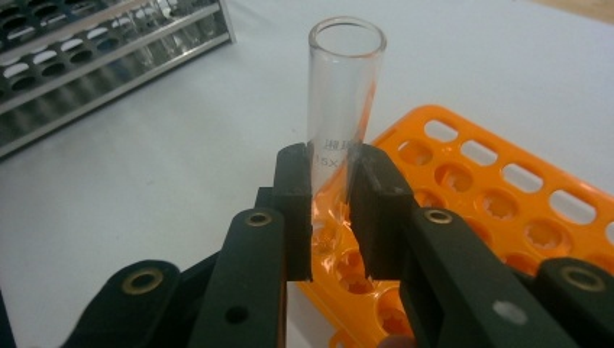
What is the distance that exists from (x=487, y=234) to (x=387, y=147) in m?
0.06

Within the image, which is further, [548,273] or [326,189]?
[326,189]

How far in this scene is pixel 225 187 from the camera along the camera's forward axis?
22.1 centimetres

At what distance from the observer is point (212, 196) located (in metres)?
0.22

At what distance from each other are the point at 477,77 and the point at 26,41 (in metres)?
0.35

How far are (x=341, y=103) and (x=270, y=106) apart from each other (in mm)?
204

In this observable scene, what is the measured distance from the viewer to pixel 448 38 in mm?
300

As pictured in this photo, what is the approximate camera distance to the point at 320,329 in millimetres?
162

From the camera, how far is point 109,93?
27.8 centimetres

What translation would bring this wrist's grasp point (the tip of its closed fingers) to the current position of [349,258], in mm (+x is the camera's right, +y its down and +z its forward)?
(10, 30, 22)

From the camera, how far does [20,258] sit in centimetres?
20.3

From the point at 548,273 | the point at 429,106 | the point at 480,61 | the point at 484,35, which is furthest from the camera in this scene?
the point at 484,35

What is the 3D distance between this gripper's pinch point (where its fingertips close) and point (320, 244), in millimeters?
32

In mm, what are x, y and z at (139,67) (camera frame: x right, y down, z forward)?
(-155, -99, 291)

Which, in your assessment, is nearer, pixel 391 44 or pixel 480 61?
pixel 480 61

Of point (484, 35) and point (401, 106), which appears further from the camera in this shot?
point (484, 35)

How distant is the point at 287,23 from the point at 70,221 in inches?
10.72

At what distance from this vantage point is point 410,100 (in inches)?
10.05

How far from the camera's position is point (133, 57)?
0.949 ft

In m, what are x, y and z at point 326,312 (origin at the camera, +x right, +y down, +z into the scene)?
(0.009, 0.060, 0.135)

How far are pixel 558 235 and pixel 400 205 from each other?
0.10 metres

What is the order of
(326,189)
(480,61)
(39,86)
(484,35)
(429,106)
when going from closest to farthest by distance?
(326,189) < (429,106) < (39,86) < (480,61) < (484,35)

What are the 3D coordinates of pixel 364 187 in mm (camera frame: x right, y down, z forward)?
(16, 4, 85)

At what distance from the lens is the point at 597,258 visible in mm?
125

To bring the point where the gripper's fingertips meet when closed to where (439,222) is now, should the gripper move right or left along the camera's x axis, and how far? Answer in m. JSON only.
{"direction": "right", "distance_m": 0.022}

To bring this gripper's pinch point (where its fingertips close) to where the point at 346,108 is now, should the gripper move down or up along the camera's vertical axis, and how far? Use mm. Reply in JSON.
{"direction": "up", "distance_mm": 21}

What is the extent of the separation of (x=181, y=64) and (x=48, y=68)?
106 millimetres
